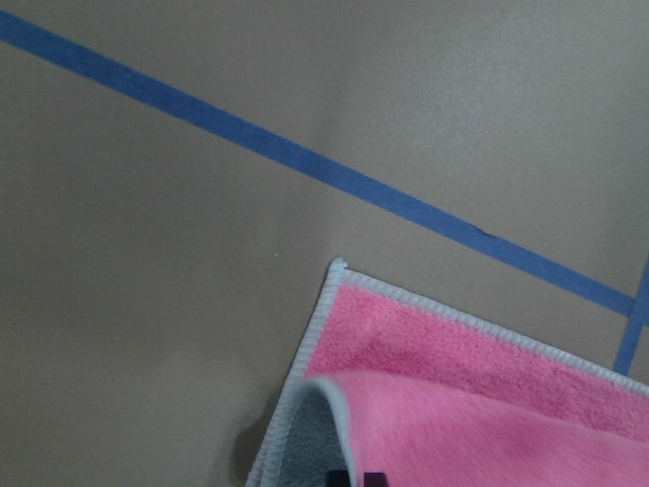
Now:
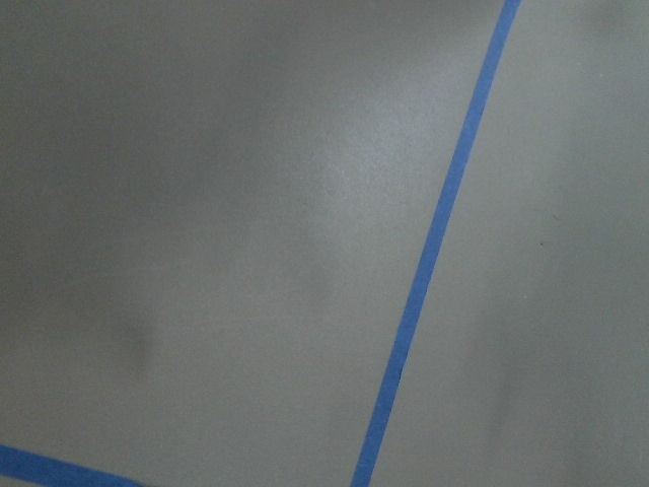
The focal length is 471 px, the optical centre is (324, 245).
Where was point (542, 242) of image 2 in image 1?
out of view
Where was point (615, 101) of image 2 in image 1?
out of view
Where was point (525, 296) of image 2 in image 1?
out of view
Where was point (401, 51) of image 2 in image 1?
out of view
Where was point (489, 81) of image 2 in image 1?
out of view
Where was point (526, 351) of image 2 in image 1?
out of view
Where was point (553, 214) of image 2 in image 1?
out of view
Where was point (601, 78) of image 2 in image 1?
out of view
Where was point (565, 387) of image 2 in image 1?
out of view
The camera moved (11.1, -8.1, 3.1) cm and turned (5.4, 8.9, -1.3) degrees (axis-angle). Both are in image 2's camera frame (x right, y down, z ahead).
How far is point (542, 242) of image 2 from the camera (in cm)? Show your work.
In image 1: out of view, so can't triangulate
Depth by eye ≈ 28.9 cm
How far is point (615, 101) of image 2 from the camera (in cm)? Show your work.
In image 1: out of view, so can't triangulate
Depth by eye ≈ 32.5 cm
